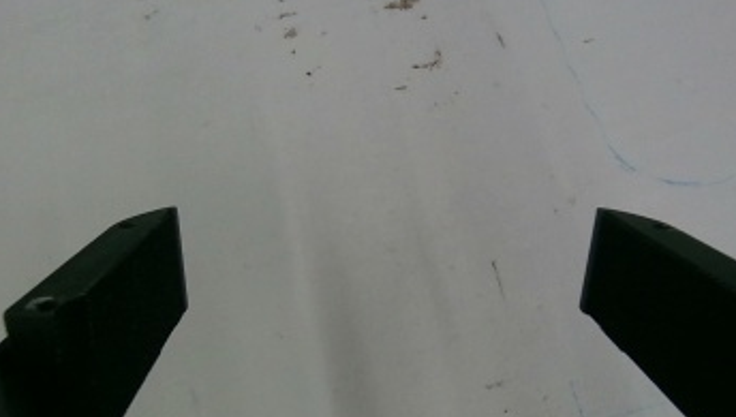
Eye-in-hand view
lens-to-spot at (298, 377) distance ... 0.176 meters
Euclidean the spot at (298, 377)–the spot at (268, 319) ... 0.025 meters
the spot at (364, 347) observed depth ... 0.180 meters
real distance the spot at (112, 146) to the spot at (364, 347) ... 0.139 meters
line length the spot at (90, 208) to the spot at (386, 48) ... 0.147 meters
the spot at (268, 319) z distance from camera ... 0.181 meters
